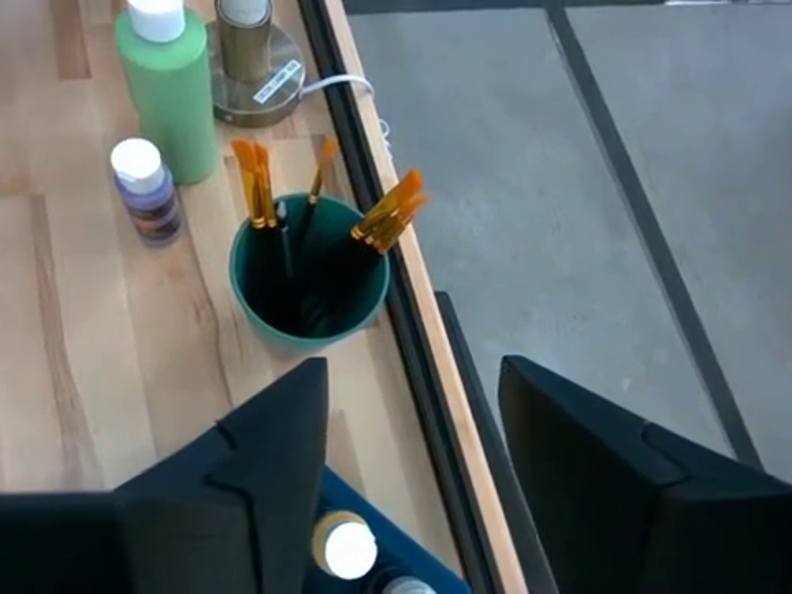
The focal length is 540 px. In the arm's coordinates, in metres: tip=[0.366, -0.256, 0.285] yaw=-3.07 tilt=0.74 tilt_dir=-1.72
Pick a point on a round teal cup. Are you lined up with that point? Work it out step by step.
Round teal cup: at (307, 273)
Spot straight below the gripper: (307, 466)
Gap right in the image ≈ -0.012 m
Gap up in the image ≈ 0.113 m
Image right, in the arm's axes = (cos(yaw), sin(yaw)) = (cos(-3.07), sin(-3.07)) = (-0.997, -0.072)
Image up, in the arm's axes = (-sin(yaw), cos(yaw)) = (0.072, -0.997)
Move = gap right × image right + gap up × image up = -0.012 × (-0.997, -0.072) + 0.113 × (0.072, -0.997) = (0.020, -0.112) m
Goal = tip + move = (0.366, -0.256) + (0.020, -0.112) = (0.386, -0.368) m
Distance to move = √(0.020² + (-0.112)²) = 0.114 m
Lined up (within 0.02 m)? 0.114 ≥ 0.02, so no
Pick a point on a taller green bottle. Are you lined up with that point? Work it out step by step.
Taller green bottle: at (172, 91)
Spot straight below the gripper: (307, 466)
Gap right in the image ≈ -0.100 m
Gap up in the image ≈ 0.202 m
Image right, in the arm's axes = (cos(yaw), sin(yaw)) = (cos(-3.07), sin(-3.07)) = (-0.997, -0.072)
Image up, in the arm's axes = (-sin(yaw), cos(yaw)) = (0.072, -0.997)
Move = gap right × image right + gap up × image up = -0.100 × (-0.997, -0.072) + 0.202 × (0.072, -0.997) = (0.114, -0.194) m
Goal = tip + move = (0.366, -0.256) + (0.114, -0.194) = (0.480, -0.450) m
Distance to move = √(0.114² + (-0.194)²) = 0.225 m
Lined up (within 0.02 m)? 0.225 ≥ 0.02, so no
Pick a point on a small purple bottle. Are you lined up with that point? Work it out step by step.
Small purple bottle: at (146, 185)
Spot straight below the gripper: (307, 466)
Gap right in the image ≈ -0.112 m
Gap up in the image ≈ 0.152 m
Image right, in the arm's axes = (cos(yaw), sin(yaw)) = (cos(-3.07), sin(-3.07)) = (-0.997, -0.072)
Image up, in the arm's axes = (-sin(yaw), cos(yaw)) = (0.072, -0.997)
Move = gap right × image right + gap up × image up = -0.112 × (-0.997, -0.072) + 0.152 × (0.072, -0.997) = (0.123, -0.143) m
Goal = tip + move = (0.366, -0.256) + (0.123, -0.143) = (0.489, -0.399) m
Distance to move = √(0.123² + (-0.143)²) = 0.189 m
Lined up (within 0.02 m)? 0.189 ≥ 0.02, so no
